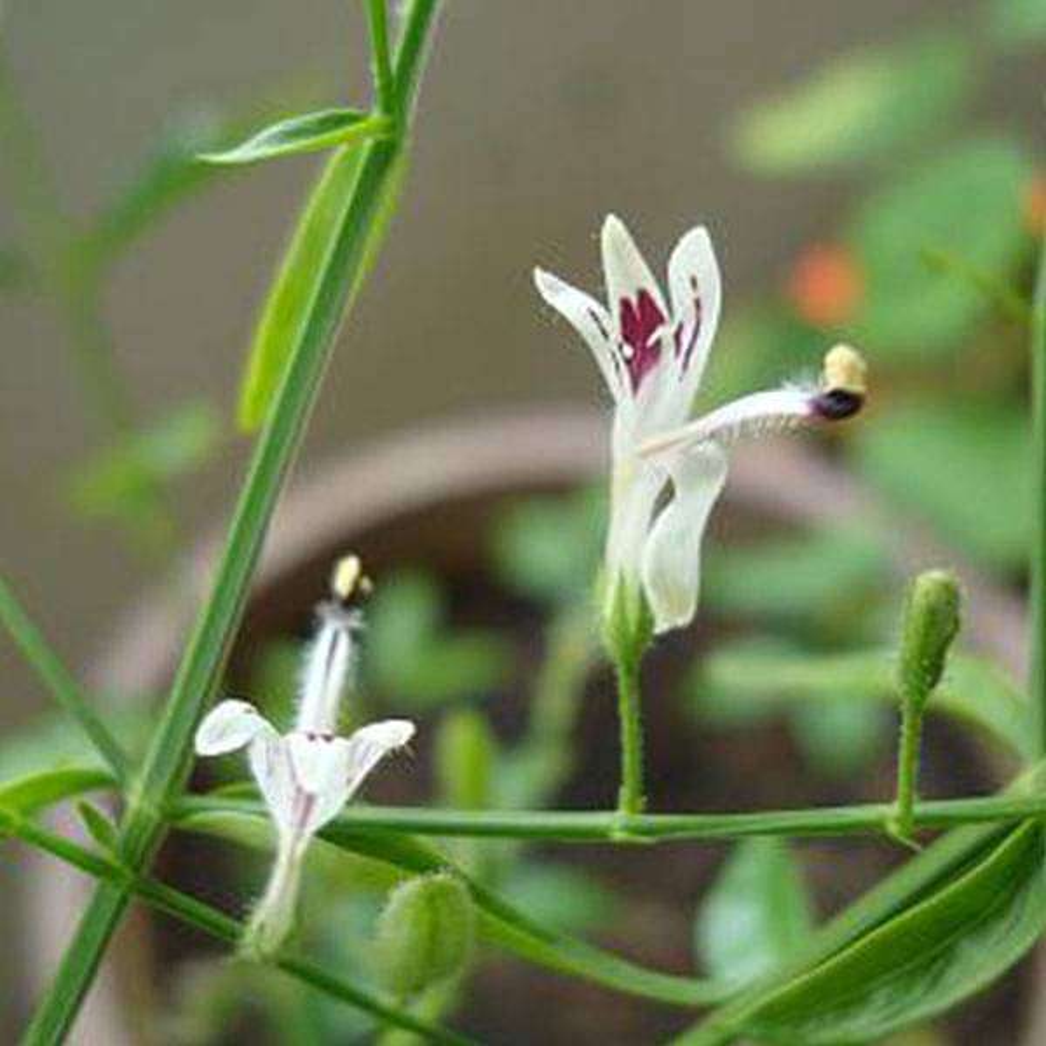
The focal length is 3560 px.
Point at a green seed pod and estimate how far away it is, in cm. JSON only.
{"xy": [928, 633], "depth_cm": 12.5}
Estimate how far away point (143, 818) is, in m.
0.125
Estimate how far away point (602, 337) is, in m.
0.121
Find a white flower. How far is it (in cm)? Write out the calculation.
Pixel: (663, 403)
Edge pixels: (680, 239), (684, 623)
Apparent size = sqrt((684 - 680)**2 + (623 - 239)**2) = 384 px
Real size ~ 1.3 cm
Distance from the camera = focal length * real size / apparent size = 3560 * 1.3 / 384 = 12.1 cm
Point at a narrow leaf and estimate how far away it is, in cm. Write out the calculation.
Pixel: (489, 912)
Edge pixels: (190, 813), (708, 1001)
Apparent size = sqrt((708 - 190)**2 + (1001 - 813)**2) = 551 px
Real size ~ 2.0 cm
Distance from the camera = focal length * real size / apparent size = 3560 * 2.0 / 551 = 12.9 cm
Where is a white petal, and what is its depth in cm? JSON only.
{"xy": [682, 537], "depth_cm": 12.4}
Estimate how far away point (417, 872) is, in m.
0.129
